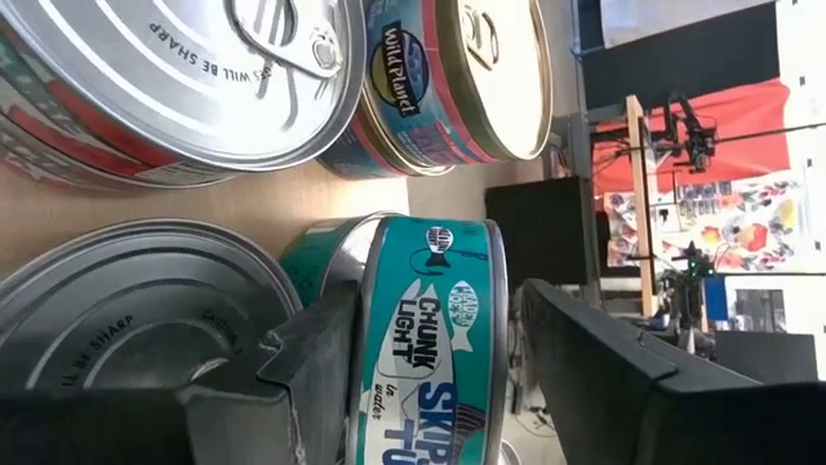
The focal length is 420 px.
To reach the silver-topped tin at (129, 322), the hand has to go left.
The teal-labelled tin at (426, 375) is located 24 millimeters from the end effector's fingertips.
